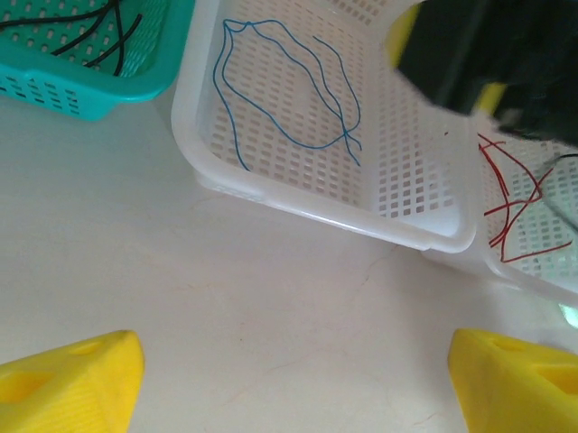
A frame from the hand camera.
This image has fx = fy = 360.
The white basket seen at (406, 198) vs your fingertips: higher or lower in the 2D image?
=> higher
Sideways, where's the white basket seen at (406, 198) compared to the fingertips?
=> right by 11.5 cm
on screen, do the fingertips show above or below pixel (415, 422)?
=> above
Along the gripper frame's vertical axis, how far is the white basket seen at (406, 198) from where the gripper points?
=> down by 6.7 cm
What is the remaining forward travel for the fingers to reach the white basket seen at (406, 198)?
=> 26.4 cm
